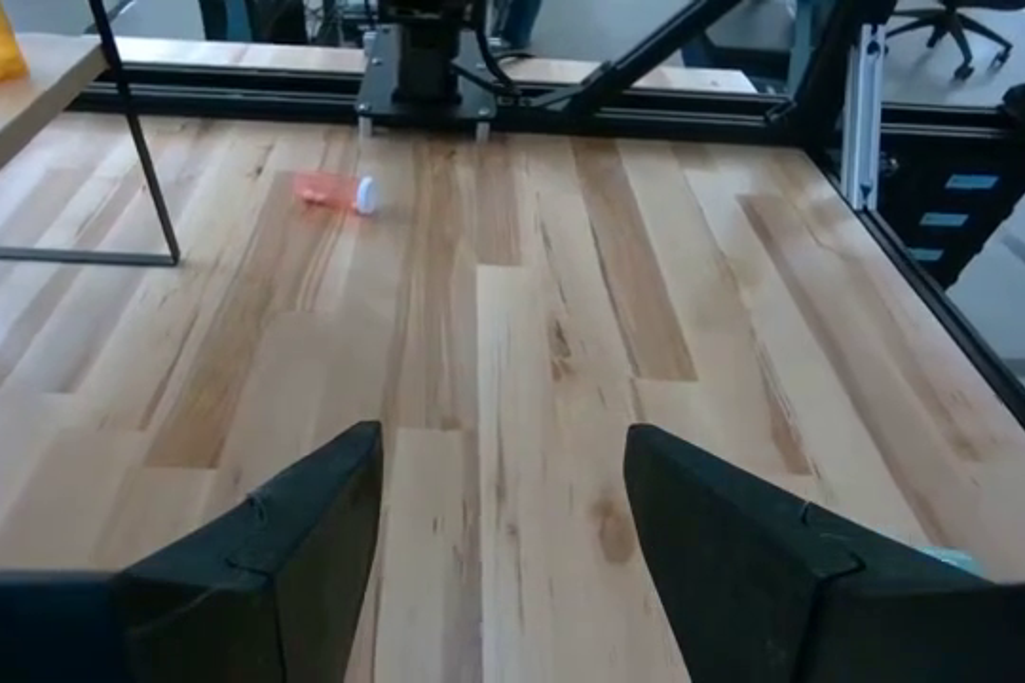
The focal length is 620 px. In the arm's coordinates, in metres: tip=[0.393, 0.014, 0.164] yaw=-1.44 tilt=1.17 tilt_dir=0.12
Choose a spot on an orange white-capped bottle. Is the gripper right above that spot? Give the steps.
Orange white-capped bottle: pixel (344, 192)
Where the gripper would land: below the image
Offset right in the image ≈ -0.098 m
Offset up in the image ≈ 0.368 m
Image right, in the arm's axes = (cos(yaw), sin(yaw)) = (cos(-1.44), sin(-1.44)) = (0.130, -0.991)
Image up, in the arm's axes = (-sin(yaw), cos(yaw)) = (0.991, 0.130)
Move = offset right × image right + offset up × image up = -0.098 × (0.130, -0.991) + 0.368 × (0.991, 0.130) = (0.352, 0.145) m
New position = tip + move = (0.393, 0.014) + (0.352, 0.145) = (0.745, 0.159) m
Distance to move = √(0.352² + 0.145²) = 0.381 m
Lined up (within 0.02 m)? 0.381 ≥ 0.02, so no
